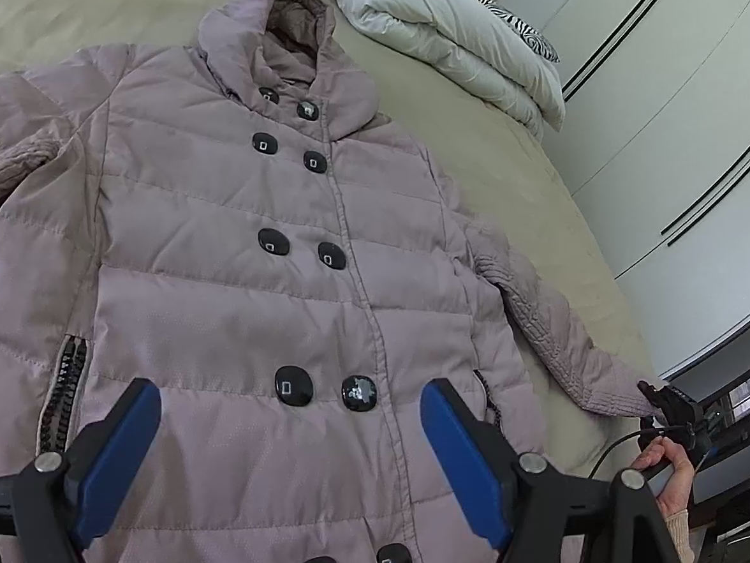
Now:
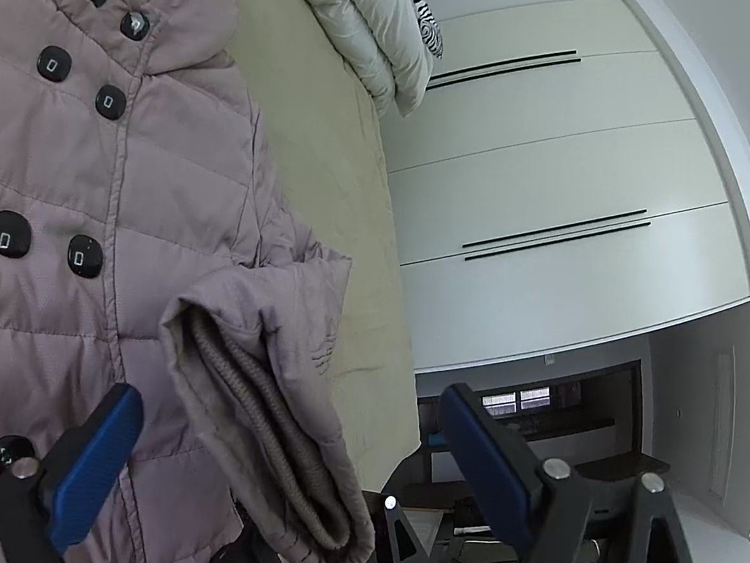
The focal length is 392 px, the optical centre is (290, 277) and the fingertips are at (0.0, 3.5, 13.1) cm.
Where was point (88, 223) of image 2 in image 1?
[328, 235]
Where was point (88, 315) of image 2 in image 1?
[343, 288]
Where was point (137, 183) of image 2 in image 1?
[355, 208]
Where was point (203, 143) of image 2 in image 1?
[393, 178]
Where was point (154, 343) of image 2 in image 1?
[400, 311]
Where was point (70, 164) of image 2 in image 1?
[302, 197]
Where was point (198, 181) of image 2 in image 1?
[400, 203]
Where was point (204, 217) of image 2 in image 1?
[415, 227]
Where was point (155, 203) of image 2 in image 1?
[374, 220]
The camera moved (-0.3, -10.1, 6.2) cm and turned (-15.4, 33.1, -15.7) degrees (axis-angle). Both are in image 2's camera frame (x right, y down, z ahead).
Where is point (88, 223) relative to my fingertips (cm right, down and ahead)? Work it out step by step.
Same point in image 1: (328, 235)
Lens distortion: large, but it has little effect on this depth
With the camera's turn undone = (328, 235) rotated by (15.4, -33.1, 15.7) degrees = (111, 88)
Parallax in y = 88 - 223 = -135 px
Pixels from centre = 88 - 277 = -189 px
Depth = (focal length * move down - pixels from centre * move ahead) / parallax = (392 * (-10.1) - (-189) * 6.2) / (-135) = (-3959.2 - (-1171.8)) / (-135) = -2787.4 / (-135) = 20.6 cm
Right of the camera ≈ -11.7 cm
Down from the camera ≈ -3.1 cm
From the fingertips = (right, down, depth) - fingertips = (-11.7, -3.1, 20.6) - (0.0, 3.5, 13.1) = (-11.7, -6.6, 7.5) cm
Is that point where the fingertips would close? no
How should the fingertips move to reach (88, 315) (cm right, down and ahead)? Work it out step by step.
Same point in image 1: (343, 288)
Lens distortion: large, but it has little effect on this depth
With the camera's turn undone = (343, 288) rotated by (15.4, -33.1, 15.7) degrees = (114, 156)
Parallax in y = 156 - 315 = -159 px
Pixels from centre = 156 - 277 = -121 px
Depth = (focal length * move down - pixels from centre * move ahead) / parallax = (392 * (-10.1) - (-121) * 6.2) / (-159) = (-3959.2 - (-750.2)) / (-159) = -3209 / (-159) = 20.2 cm
Right of the camera ≈ -11.6 cm
Down from the camera ≈ 2.2 cm
From the fingertips = (right, down, depth) - fingertips = (-11.6, 2.2, 20.2) - (0.0, 3.5, 13.1) = (-11.6, -1.3, 7.1) cm
Is that point where the fingertips would close? no
